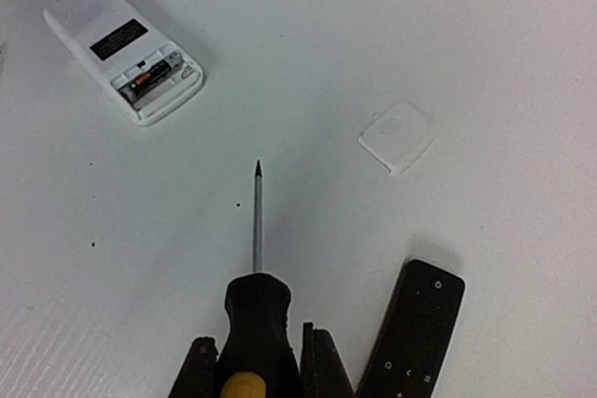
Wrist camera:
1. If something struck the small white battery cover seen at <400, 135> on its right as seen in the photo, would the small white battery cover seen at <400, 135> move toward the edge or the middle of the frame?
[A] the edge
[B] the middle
[B]
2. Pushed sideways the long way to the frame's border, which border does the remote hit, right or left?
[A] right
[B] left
[B]
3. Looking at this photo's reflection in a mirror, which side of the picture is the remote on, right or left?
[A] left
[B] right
[A]
